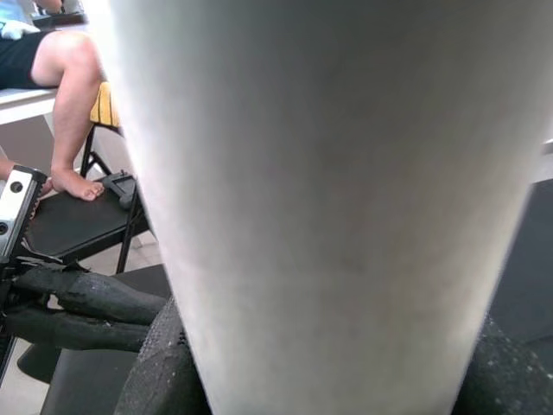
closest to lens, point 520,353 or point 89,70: point 520,353
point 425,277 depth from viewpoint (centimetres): 5
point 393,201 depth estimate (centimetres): 5
